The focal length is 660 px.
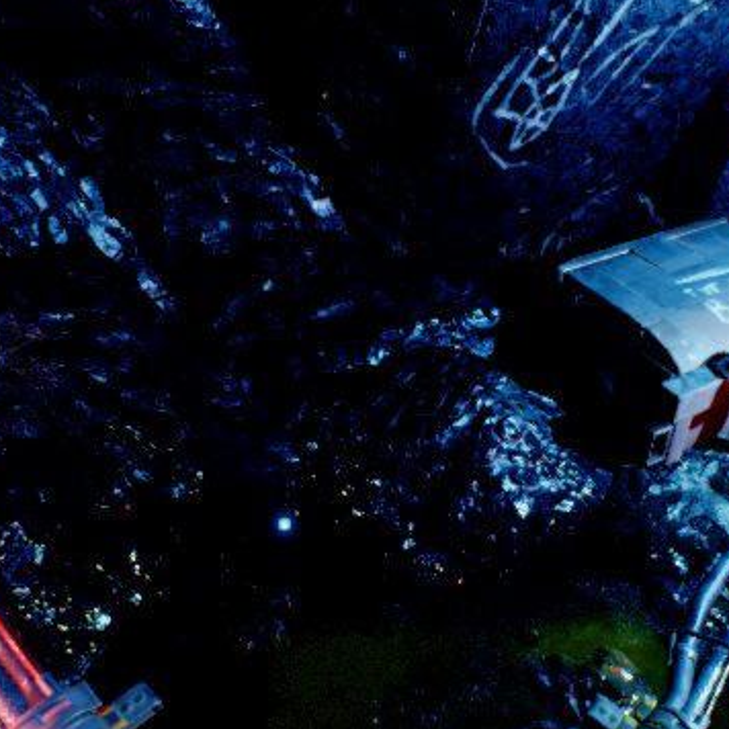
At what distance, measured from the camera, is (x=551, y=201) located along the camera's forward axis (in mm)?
4280

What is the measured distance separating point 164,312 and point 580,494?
95.9 inches

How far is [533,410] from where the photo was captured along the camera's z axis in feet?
11.1

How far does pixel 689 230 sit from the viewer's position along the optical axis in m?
4.06

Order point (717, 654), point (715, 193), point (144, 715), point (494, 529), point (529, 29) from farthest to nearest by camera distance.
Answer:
point (715, 193), point (529, 29), point (494, 529), point (717, 654), point (144, 715)

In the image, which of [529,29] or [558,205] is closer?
[529,29]

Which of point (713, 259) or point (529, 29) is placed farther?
point (713, 259)

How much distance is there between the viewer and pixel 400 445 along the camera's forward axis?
3.14 m

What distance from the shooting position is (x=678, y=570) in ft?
8.92

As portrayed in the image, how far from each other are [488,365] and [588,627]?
150 cm

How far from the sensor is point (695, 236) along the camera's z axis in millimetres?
4019

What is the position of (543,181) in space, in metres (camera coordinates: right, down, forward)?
(1.14, -1.13, 4.06)

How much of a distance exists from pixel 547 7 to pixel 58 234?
2.54 meters

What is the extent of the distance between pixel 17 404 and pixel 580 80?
3111 mm

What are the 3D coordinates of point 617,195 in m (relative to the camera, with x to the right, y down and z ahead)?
(1.79, -1.17, 4.49)

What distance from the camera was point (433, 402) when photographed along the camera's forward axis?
328cm

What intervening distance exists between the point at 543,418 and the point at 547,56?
1.80m

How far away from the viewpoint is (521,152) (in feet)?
12.4

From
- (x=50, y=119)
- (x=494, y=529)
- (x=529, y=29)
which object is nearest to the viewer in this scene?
(x=494, y=529)

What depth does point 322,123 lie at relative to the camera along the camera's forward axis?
365 cm

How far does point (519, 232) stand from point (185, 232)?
2.15 metres

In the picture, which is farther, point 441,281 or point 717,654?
point 441,281

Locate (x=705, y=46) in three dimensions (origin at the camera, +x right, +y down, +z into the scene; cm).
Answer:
(186, -172, 349)
